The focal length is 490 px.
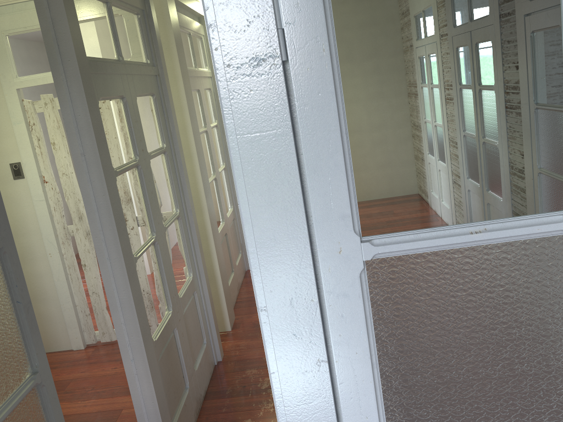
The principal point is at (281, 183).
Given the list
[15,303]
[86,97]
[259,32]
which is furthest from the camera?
[86,97]

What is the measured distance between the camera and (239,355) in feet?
11.9

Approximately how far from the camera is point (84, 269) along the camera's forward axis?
4.00 m

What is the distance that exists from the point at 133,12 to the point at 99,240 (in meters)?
1.49

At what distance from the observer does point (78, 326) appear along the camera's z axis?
13.4 ft

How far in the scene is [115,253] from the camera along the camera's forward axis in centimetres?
216

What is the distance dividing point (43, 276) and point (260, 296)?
3.71m

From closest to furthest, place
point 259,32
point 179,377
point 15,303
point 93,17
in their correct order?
point 259,32 → point 15,303 → point 179,377 → point 93,17

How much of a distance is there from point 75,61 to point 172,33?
166 centimetres

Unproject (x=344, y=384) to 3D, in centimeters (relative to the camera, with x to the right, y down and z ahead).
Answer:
(12, 37, 91)

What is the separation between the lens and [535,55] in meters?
0.78

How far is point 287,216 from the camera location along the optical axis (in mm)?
833

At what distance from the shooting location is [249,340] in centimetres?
381

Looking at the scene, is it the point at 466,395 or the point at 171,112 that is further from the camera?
the point at 171,112

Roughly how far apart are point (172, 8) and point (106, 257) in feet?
7.15

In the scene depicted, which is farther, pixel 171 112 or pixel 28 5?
pixel 28 5

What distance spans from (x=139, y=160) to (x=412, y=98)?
2.07m

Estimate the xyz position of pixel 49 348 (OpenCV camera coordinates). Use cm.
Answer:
(-198, 140, 414)

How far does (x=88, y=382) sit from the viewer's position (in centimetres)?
358

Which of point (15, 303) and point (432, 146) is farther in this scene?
point (15, 303)

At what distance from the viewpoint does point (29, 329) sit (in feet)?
4.75

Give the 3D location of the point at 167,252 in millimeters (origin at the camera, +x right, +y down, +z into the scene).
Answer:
(-671, 406, 2875)

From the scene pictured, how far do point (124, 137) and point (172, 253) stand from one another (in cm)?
285
